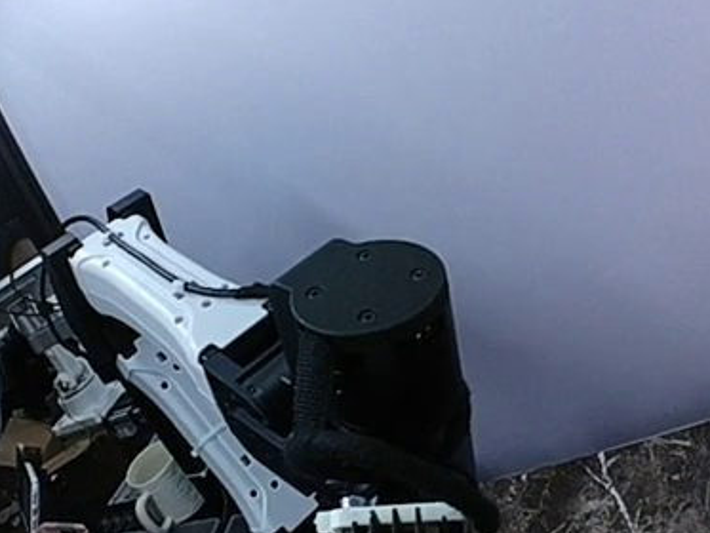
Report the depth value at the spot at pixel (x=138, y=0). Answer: 58.7 cm
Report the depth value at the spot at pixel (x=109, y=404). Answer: 128.0 cm
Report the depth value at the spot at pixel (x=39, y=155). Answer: 68.3 cm
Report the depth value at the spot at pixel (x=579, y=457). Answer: 62.2 cm
